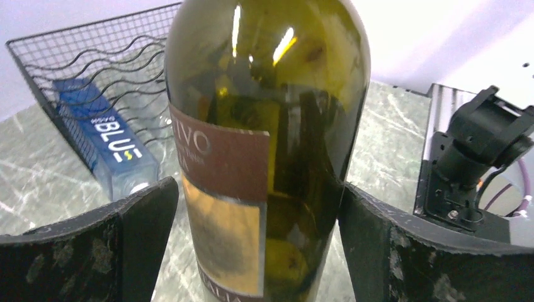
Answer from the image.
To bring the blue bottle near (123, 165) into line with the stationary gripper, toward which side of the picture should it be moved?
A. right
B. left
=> A
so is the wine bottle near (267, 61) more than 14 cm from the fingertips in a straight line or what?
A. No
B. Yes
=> A
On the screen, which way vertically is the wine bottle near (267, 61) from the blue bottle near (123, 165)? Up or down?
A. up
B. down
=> A
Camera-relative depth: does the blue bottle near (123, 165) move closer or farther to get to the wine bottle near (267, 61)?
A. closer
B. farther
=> A
